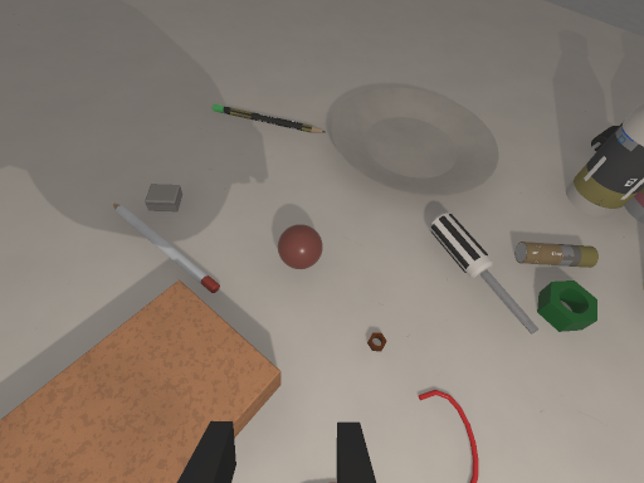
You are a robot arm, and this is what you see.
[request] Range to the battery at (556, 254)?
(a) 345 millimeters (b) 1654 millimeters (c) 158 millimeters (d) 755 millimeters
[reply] (a) 345 millimeters
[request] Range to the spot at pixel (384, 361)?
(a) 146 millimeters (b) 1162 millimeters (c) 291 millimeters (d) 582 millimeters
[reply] (c) 291 millimeters
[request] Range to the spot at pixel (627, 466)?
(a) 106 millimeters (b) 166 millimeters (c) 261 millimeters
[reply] (c) 261 millimeters
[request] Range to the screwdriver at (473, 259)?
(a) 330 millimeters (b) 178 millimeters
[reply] (a) 330 millimeters
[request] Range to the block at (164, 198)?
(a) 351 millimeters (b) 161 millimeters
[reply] (a) 351 millimeters
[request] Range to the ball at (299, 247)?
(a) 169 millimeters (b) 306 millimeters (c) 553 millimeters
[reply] (b) 306 millimeters
